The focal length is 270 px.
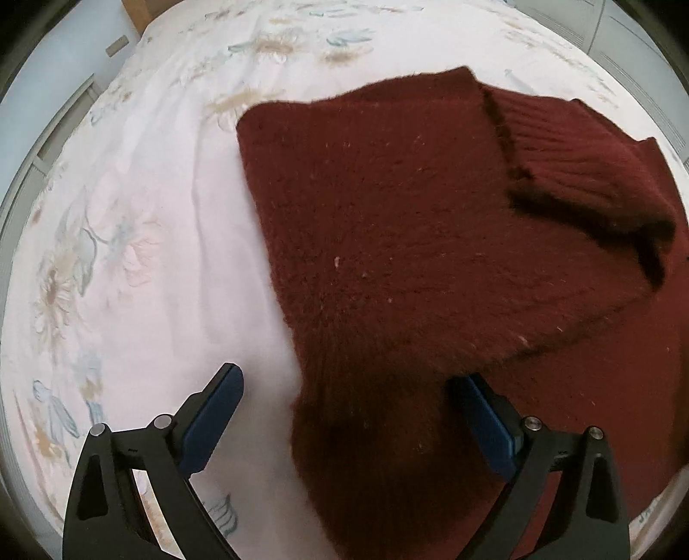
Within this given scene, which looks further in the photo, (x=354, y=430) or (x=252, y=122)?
(x=252, y=122)

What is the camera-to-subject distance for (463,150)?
11.3 centimetres

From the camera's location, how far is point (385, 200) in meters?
0.106

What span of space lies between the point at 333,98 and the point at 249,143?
6.1 cm

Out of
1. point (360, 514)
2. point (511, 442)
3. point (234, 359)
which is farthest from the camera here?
point (234, 359)

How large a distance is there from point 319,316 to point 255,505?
9.4 cm

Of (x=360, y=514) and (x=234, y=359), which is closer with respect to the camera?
(x=360, y=514)

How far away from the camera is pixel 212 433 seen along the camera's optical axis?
74 mm

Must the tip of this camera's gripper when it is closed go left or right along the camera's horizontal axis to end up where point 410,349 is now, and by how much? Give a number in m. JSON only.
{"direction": "right", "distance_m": 0.022}

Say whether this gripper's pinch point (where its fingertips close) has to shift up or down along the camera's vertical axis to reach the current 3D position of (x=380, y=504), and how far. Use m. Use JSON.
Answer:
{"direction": "down", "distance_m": 0.051}

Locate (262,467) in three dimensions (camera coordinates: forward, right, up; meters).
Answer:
(0.093, -0.037, -0.077)

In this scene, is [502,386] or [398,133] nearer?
[502,386]

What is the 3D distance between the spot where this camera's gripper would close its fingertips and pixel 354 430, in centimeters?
4.4

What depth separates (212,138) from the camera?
0.498ft

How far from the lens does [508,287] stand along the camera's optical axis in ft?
0.301

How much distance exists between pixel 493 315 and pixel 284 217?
92 mm

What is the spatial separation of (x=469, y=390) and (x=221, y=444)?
10.9cm

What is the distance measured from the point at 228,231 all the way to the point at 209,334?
0.054m

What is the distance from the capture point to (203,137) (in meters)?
0.154

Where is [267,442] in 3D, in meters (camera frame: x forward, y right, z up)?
(0.097, -0.035, -0.065)

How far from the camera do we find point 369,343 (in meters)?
0.091

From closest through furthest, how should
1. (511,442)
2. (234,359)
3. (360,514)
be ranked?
(511,442) → (360,514) → (234,359)

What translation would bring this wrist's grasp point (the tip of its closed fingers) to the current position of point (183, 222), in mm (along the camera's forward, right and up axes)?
(1, -98, 75)

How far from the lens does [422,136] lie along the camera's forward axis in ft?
0.381

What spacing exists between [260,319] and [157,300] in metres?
0.067

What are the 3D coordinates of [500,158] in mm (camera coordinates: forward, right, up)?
(111, 80, 70)

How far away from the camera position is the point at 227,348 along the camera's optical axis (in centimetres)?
11.1
